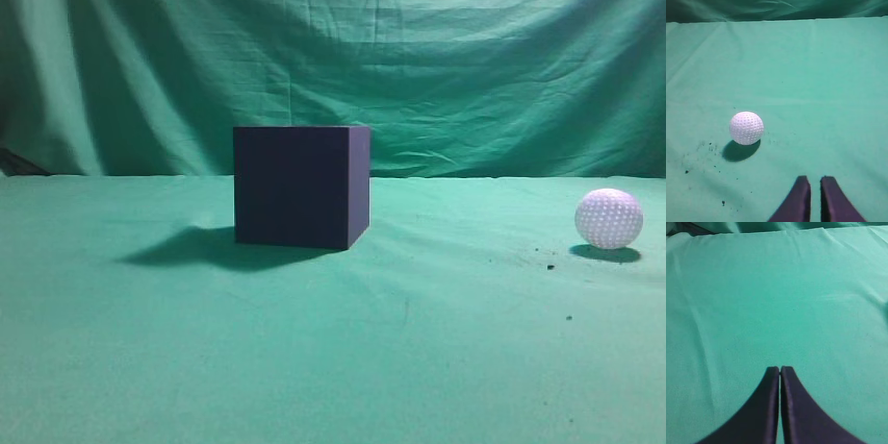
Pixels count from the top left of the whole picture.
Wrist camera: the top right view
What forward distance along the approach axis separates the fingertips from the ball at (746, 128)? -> 0.174 m
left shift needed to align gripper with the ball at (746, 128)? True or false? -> true
